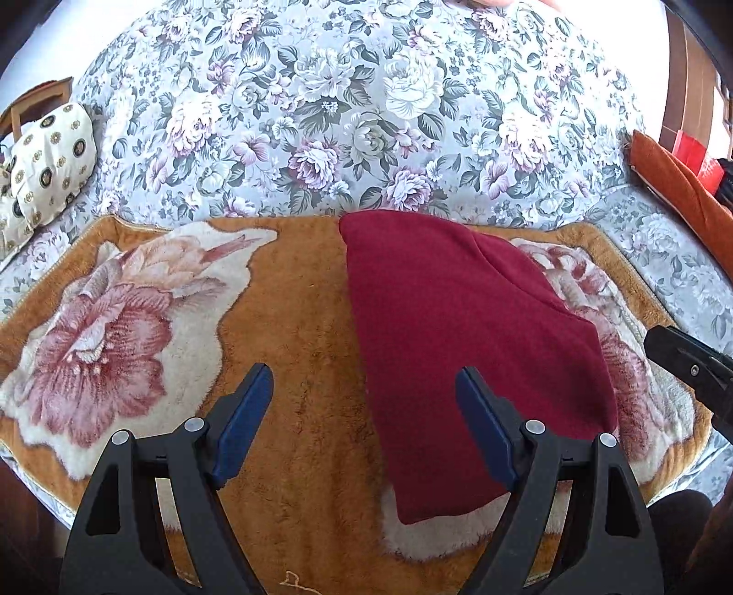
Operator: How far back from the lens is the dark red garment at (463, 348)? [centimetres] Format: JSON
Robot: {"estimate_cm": 16.7}
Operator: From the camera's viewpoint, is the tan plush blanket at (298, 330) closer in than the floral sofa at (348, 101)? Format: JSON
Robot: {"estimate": true}
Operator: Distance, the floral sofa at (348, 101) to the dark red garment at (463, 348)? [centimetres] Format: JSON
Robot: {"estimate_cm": 41.1}
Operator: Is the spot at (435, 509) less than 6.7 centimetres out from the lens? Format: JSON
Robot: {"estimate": false}
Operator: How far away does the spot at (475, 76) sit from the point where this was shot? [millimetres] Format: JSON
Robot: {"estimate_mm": 350}
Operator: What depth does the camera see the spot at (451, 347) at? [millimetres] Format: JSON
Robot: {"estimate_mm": 168}
